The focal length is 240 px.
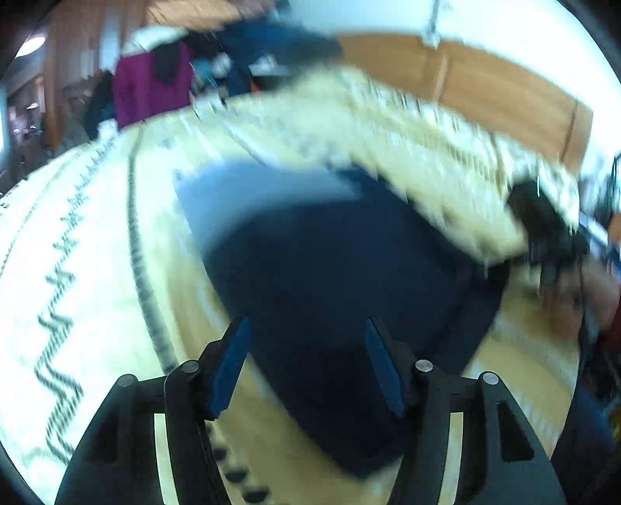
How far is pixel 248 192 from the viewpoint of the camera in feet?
0.79

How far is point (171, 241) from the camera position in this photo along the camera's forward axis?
0.731 ft

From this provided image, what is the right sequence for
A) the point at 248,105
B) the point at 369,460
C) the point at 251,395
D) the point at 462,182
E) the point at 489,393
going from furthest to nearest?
the point at 248,105 > the point at 462,182 > the point at 251,395 > the point at 369,460 > the point at 489,393

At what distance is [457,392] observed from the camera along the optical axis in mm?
60

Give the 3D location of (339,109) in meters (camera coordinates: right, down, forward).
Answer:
(0.098, -0.501, 0.678)

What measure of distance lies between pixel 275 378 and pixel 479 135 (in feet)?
2.52

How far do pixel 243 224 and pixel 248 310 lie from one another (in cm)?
8.3

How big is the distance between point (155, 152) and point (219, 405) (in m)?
0.53

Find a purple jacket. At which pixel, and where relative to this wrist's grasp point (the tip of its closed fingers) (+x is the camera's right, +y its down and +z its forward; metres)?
(151, 85), offset (-0.815, -0.938, 0.646)

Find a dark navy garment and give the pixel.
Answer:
(341,272)

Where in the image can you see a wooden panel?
(485, 89)

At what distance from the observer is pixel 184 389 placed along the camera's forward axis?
0.06 m

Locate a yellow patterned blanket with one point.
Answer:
(97, 233)

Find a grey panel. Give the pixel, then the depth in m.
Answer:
(251, 186), 0.249 m

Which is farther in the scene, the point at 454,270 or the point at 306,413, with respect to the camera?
the point at 454,270

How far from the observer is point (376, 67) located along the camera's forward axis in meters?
0.87

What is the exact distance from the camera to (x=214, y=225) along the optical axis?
0.670 ft

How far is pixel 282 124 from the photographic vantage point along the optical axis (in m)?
0.55

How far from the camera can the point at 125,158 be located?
1.242 ft

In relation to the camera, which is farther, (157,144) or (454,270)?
(157,144)

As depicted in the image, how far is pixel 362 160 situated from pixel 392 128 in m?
0.29

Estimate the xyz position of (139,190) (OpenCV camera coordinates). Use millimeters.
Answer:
(-266, -109, 293)
